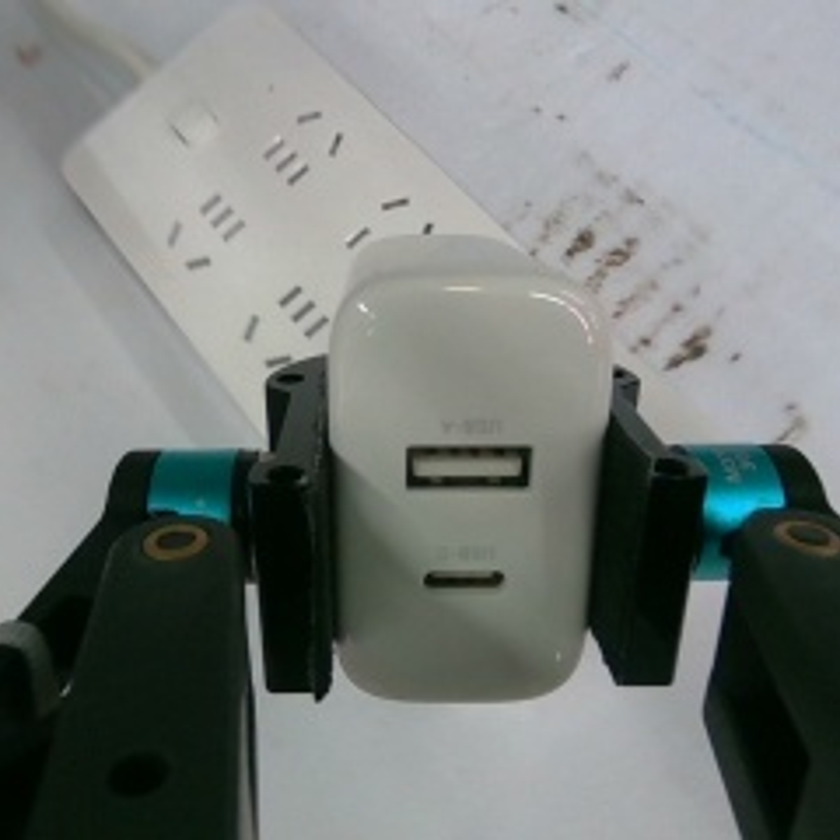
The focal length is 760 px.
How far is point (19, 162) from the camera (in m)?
0.288
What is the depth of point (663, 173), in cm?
22.8
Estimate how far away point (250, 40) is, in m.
0.240
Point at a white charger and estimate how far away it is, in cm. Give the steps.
Pixel: (463, 491)
Edge pixels: (337, 469), (596, 469)
Size in the image = 596 - 337 = 259 px
True size ≈ 3.2 cm
Distance from the camera = focal length * true size / size in the image = 760 * 3.2 / 259 = 9.4 cm
